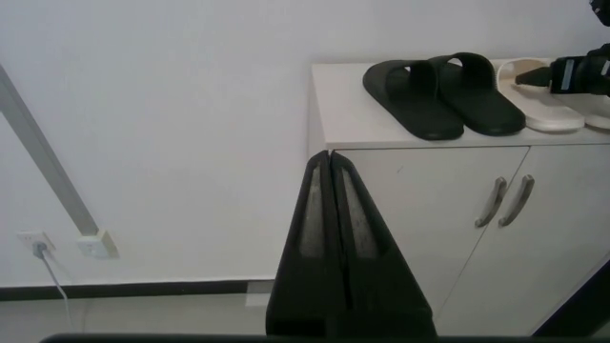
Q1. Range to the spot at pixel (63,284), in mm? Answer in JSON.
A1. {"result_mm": 933}

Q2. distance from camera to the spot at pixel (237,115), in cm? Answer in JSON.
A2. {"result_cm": 63.8}

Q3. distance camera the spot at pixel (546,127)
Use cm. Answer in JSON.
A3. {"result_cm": 38.8}

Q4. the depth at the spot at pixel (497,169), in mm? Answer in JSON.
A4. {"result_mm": 401}

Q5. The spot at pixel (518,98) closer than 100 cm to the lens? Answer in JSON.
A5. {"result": true}

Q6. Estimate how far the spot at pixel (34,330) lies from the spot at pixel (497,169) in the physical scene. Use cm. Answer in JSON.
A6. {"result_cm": 126.2}

